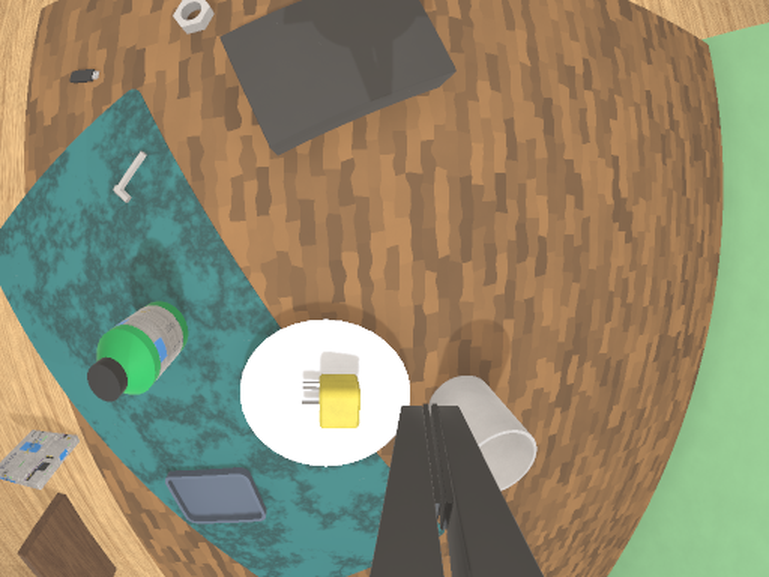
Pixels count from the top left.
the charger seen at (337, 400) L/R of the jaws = left
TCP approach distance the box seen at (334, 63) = 19.8 centimetres
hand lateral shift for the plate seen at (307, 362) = left 9.1 centimetres
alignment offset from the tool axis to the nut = left 19.9 centimetres, up 24.3 centimetres
